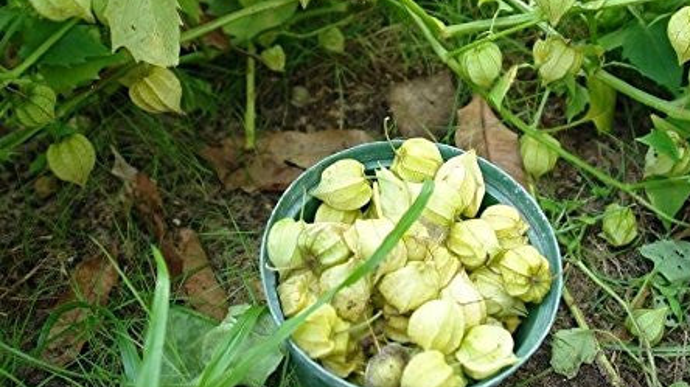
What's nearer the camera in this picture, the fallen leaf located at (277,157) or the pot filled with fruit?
the pot filled with fruit
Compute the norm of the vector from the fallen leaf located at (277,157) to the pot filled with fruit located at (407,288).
21.4 centimeters
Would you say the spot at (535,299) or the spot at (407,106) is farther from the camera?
the spot at (407,106)
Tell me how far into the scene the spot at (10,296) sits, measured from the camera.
80.7 centimeters
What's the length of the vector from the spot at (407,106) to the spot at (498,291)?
21.4 centimeters
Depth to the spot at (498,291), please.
72.4 centimeters
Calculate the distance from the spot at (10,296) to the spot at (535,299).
28.3 centimeters
